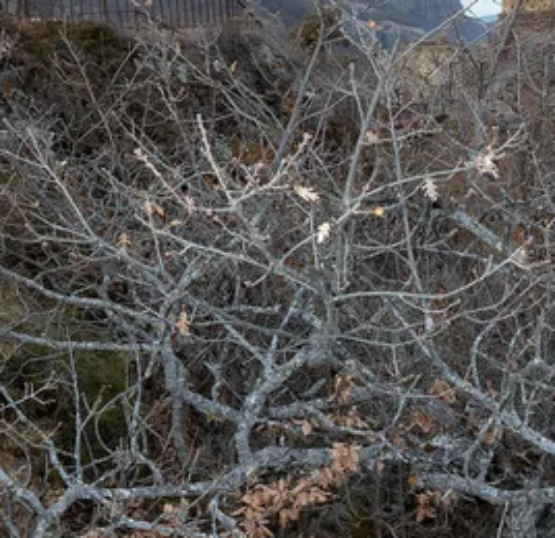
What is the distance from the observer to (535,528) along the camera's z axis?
6.04 meters

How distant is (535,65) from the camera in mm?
14468

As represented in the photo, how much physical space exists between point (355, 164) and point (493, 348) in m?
3.37

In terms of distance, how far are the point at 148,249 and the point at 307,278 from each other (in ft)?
9.15

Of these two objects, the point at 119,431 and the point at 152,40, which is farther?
the point at 152,40

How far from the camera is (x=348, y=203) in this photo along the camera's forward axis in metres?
4.83

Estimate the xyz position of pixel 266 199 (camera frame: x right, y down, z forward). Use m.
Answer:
(-0.06, -0.37, 5.74)

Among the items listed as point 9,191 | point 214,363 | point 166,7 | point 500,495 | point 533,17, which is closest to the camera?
point 500,495

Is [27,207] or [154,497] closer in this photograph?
[154,497]

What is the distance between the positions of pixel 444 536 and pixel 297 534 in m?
1.42

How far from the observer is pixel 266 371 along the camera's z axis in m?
5.37

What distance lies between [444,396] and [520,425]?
855 millimetres

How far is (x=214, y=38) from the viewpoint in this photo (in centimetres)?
1286

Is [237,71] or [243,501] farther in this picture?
[237,71]

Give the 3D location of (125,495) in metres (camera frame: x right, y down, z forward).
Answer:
(-0.69, 1.03, 5.16)

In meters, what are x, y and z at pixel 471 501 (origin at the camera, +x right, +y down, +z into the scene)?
(1.32, 1.58, 7.46)

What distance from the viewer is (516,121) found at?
9798 mm

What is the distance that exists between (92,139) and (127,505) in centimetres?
543

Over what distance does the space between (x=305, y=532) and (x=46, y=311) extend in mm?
2243

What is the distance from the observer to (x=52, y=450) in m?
5.56

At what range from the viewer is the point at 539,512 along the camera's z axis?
587 centimetres

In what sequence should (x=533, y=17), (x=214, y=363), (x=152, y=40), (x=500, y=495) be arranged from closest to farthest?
(x=500, y=495) < (x=214, y=363) < (x=152, y=40) < (x=533, y=17)

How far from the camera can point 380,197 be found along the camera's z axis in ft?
25.0
